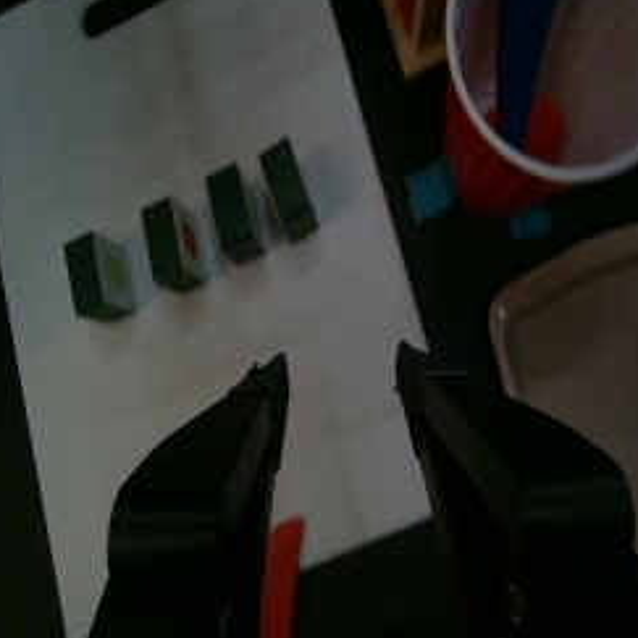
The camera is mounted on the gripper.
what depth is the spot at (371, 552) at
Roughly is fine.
10 in
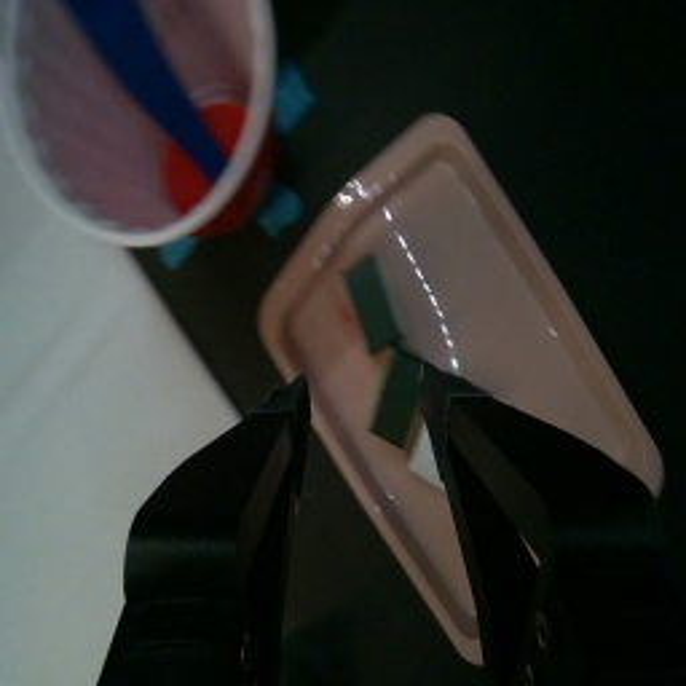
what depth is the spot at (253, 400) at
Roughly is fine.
10 in
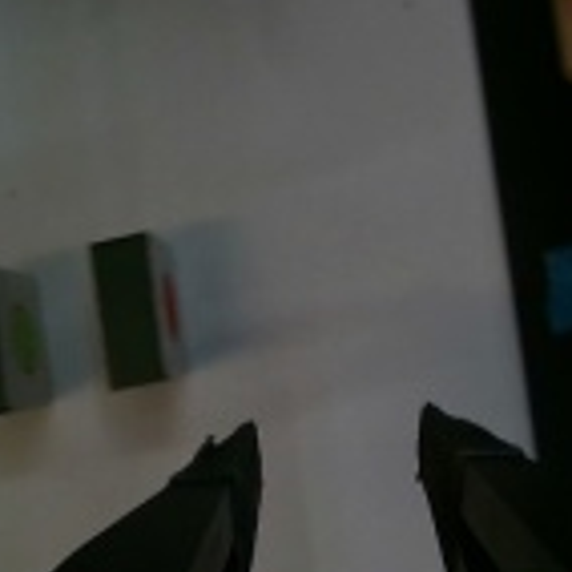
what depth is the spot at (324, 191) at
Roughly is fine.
10 in
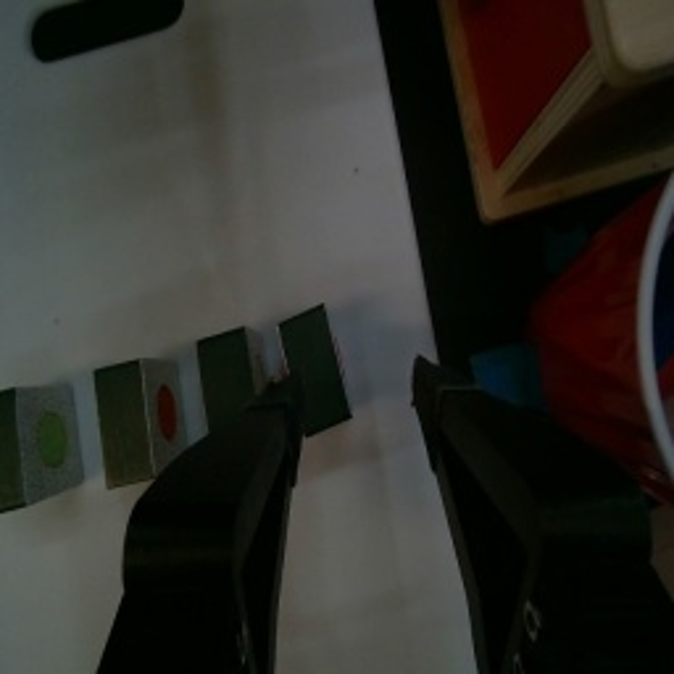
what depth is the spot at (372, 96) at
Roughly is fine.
8 in
